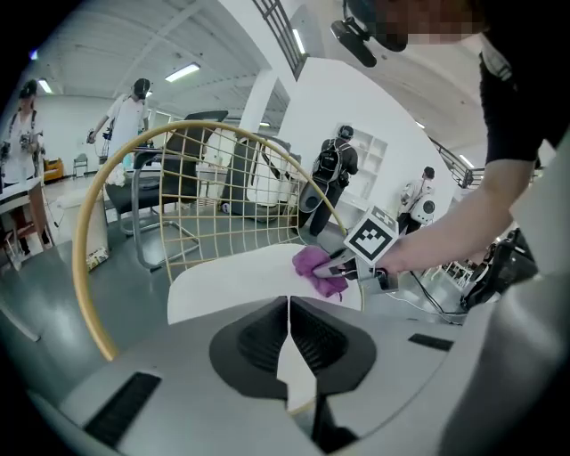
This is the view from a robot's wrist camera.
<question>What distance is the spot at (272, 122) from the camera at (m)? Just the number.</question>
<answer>3.71</answer>
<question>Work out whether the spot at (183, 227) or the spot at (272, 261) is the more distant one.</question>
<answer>spot at (183, 227)</answer>
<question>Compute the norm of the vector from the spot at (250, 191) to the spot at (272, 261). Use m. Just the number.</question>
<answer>1.38</answer>
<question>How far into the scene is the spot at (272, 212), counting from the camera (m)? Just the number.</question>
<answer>1.74</answer>
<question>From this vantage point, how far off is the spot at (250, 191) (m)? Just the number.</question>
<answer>1.54</answer>
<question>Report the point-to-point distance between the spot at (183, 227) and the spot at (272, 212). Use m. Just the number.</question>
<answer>1.04</answer>
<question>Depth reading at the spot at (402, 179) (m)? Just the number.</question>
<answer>1.94</answer>
